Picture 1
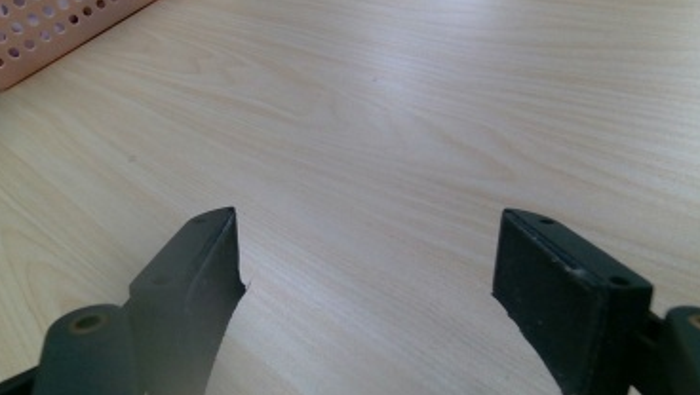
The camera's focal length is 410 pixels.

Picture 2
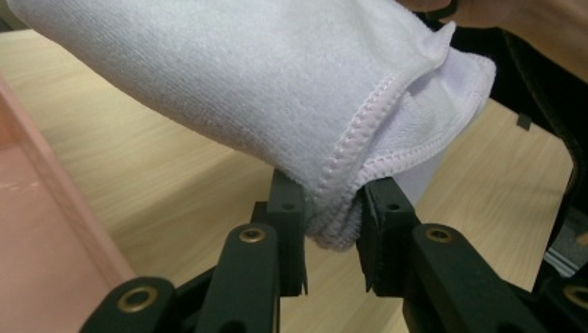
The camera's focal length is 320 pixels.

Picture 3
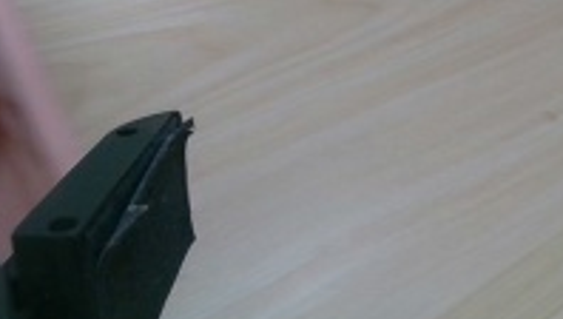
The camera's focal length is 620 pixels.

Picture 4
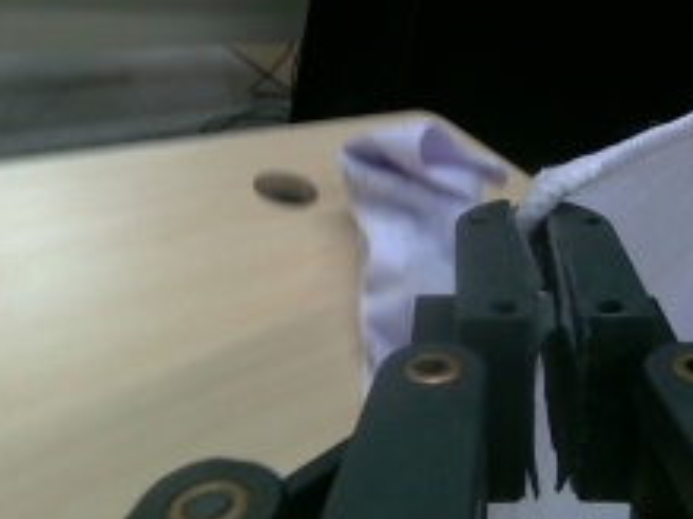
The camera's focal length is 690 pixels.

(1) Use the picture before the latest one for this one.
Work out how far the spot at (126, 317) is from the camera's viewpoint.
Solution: Roughly 7.9 cm.
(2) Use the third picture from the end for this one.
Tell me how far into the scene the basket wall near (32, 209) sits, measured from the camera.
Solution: About 24.5 cm.
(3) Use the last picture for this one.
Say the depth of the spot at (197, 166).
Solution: The spot at (197, 166) sits about 53.4 cm away.
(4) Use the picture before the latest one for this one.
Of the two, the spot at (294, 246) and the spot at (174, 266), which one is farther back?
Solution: The farther one is the spot at (294, 246).
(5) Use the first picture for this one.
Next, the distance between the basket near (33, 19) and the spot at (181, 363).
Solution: The distance is about 42.2 cm.
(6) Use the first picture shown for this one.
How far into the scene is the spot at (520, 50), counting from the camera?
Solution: 26.2 cm, roughly.
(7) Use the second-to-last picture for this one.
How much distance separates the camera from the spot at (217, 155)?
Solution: Estimated at 23.2 cm.
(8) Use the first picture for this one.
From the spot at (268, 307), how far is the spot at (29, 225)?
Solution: About 16.7 cm.
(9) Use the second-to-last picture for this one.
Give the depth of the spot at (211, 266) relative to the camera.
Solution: Close to 21.0 cm.
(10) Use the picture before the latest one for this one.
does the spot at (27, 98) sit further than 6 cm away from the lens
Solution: yes
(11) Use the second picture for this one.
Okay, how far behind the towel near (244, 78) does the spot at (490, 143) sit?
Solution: The spot at (490, 143) is 36.3 cm farther back.
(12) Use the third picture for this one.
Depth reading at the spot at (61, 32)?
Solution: Maybe 25.0 cm.
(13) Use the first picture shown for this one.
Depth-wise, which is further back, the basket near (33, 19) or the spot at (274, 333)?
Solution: The basket near (33, 19) lies farther out.
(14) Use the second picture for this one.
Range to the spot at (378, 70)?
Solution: 9.2 cm.
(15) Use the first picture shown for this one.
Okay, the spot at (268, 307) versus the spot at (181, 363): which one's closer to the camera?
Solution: The spot at (181, 363) is closest.
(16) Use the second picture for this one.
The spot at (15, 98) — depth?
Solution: Around 21.2 cm.
